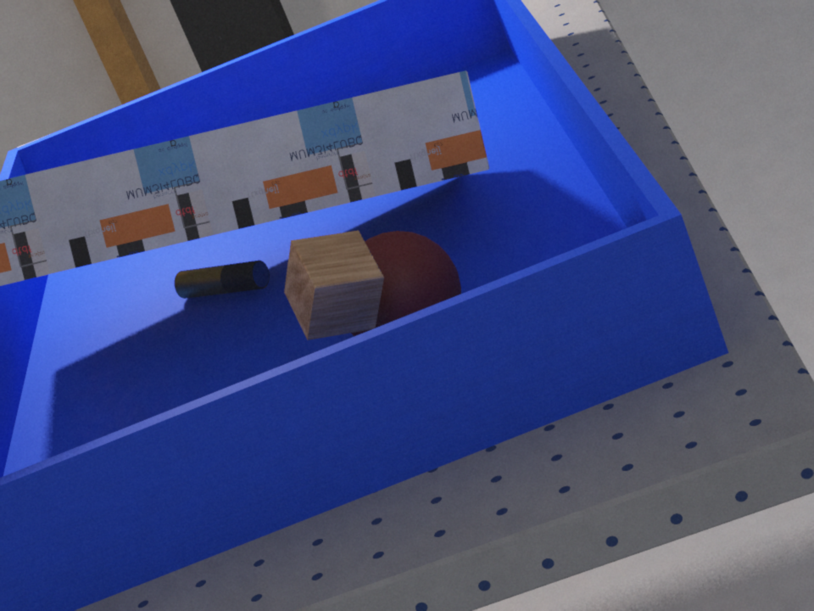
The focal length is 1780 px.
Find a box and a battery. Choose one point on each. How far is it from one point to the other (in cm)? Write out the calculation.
Box: at (238, 176), depth ≈ 96.9 cm
Battery: at (222, 279), depth ≈ 112.9 cm
Gap in the image plane ≈ 5.9 cm
Depth gap = 112.9 − 96.9 = 16.0 cm
Straight-line distance = √(gap in the image plane² + depth gap²) = √(5.9² + 16.0²) = 17.1 cm
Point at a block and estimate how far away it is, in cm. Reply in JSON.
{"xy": [333, 284], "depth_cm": 87.4}
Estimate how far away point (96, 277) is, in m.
1.268
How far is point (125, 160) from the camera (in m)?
0.966
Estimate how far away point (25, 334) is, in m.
1.184
